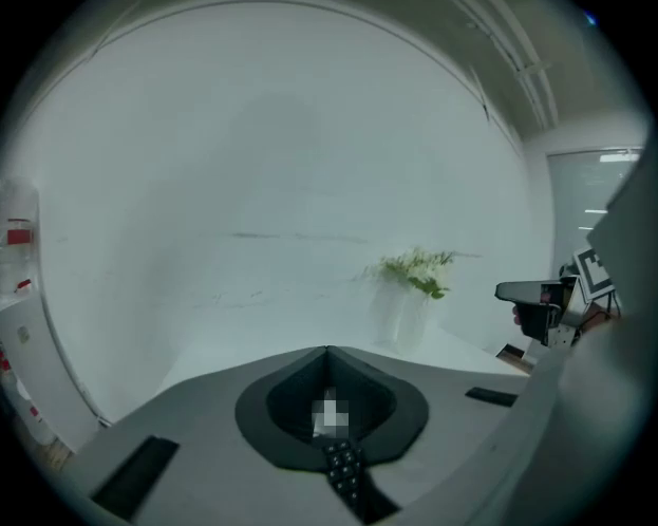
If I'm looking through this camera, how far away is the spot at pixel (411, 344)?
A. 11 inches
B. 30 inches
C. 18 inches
C.
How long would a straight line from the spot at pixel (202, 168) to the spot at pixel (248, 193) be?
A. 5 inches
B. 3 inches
A.
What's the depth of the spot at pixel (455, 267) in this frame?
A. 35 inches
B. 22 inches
B.
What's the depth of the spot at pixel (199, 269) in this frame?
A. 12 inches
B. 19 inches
A.
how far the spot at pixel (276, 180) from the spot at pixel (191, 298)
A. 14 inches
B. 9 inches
A.
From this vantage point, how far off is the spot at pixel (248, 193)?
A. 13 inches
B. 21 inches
A.
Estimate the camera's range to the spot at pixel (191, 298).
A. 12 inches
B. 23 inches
A.
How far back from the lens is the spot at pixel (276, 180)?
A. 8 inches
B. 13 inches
B.
